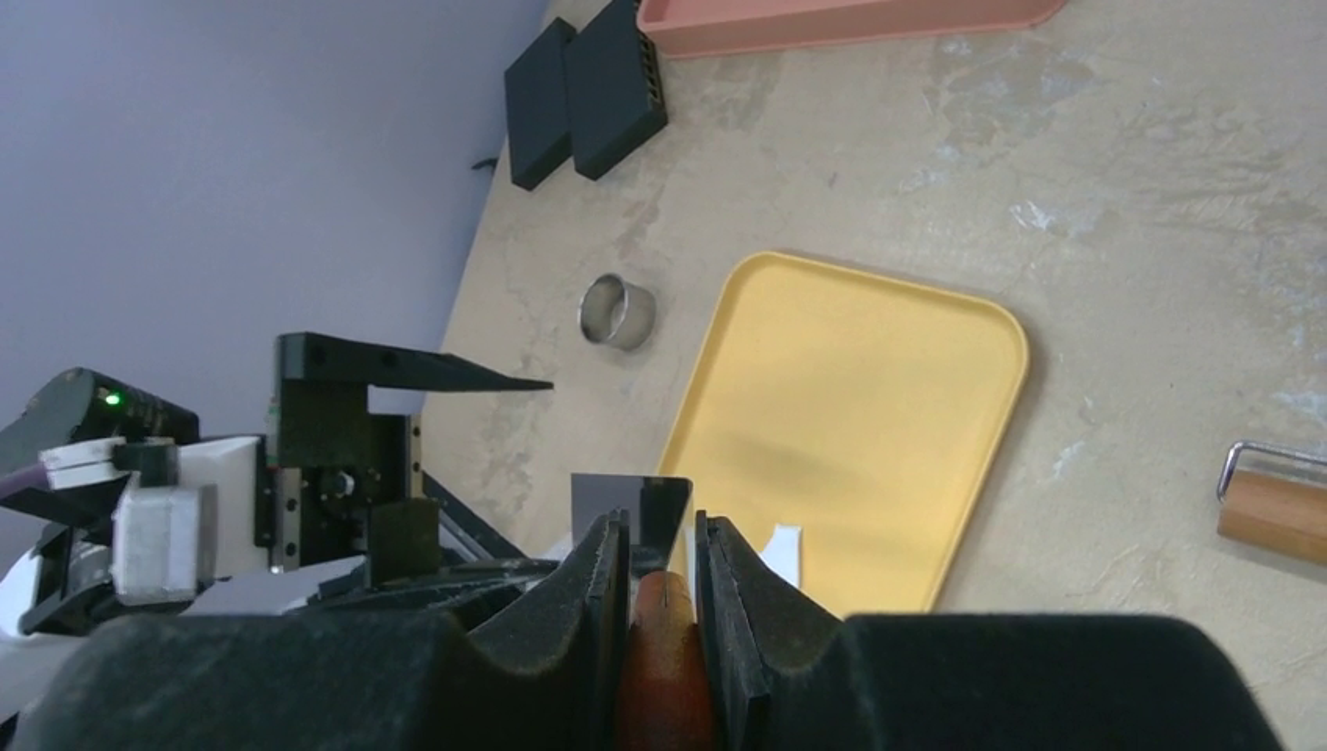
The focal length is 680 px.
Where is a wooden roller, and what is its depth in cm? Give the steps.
Position in the image: (1274, 509)
Endpoints: (1270, 549), (1285, 479)
Size in the image = √((1285 − 1270)² + (549 − 479)²) = 72 px
Physical size ≈ 2.9 cm
Distance = focal length × physical size ÷ size in the image = 680 × 2.9 ÷ 72 = 27.4 cm
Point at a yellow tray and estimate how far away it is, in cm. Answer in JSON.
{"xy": [859, 374], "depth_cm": 42.7}
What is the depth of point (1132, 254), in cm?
33.7
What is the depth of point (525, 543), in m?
0.631
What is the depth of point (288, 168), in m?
0.682
